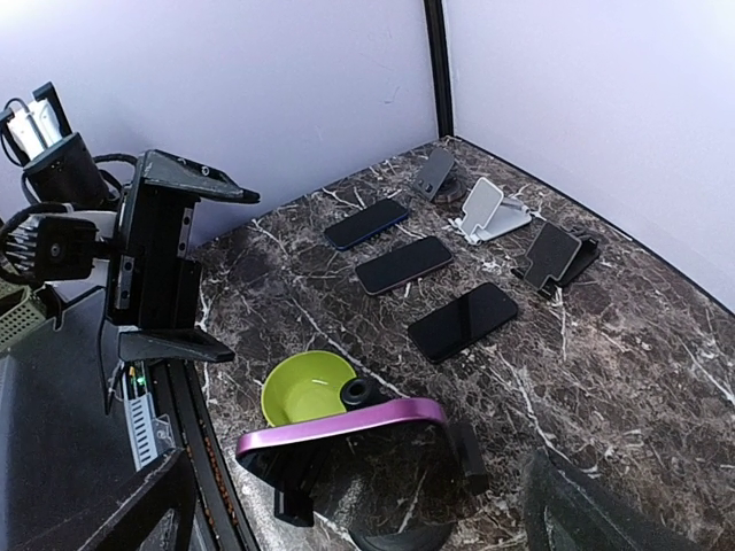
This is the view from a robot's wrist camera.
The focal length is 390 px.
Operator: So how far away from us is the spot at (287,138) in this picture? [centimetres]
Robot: Roughly 78.2 centimetres from the viewpoint.
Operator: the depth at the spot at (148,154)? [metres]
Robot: 0.219 metres, roughly.
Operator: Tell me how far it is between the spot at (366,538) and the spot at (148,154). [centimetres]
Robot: They're about 38.2 centimetres apart.
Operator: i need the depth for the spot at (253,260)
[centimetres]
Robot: Depth: 69.4 centimetres.
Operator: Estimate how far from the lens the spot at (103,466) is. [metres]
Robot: 0.431 metres from the camera.
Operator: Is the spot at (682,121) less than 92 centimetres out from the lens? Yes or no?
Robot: Yes
